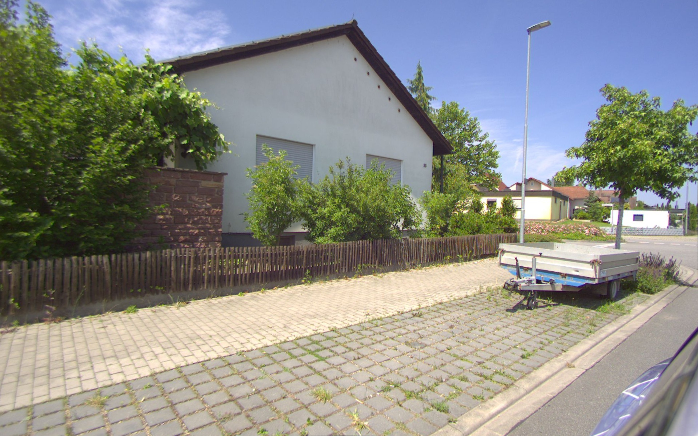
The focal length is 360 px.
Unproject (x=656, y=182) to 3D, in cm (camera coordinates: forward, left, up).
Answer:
(810, -700, 67)

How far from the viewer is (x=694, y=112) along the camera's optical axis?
25.4 feet

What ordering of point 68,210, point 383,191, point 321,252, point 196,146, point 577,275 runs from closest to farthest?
point 68,210 → point 577,275 → point 321,252 → point 196,146 → point 383,191

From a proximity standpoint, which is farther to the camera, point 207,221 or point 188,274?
point 207,221

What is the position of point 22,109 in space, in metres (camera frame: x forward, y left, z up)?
(4.21, 3.75, 1.17)

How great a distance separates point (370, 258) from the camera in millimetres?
8032

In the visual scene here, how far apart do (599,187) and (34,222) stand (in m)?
12.0

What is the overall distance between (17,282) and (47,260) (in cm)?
35

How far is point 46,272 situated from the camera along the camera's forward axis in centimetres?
433

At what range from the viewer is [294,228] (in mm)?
10098

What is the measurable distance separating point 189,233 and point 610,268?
755 centimetres

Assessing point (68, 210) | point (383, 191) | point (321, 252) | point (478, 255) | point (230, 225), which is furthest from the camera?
point (478, 255)

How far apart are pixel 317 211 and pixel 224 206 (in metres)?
2.35

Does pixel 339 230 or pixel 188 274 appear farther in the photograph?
pixel 339 230

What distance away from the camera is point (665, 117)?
8.20 metres

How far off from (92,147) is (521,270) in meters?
7.01

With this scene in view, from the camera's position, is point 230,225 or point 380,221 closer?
point 380,221

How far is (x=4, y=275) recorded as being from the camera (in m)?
4.12

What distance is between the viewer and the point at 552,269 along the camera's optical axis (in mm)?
6184

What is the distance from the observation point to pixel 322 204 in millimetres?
8572

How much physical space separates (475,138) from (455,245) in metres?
22.3

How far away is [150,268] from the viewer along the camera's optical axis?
236 inches

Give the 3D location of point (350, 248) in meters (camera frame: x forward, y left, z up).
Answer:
(7.58, -0.13, -0.70)
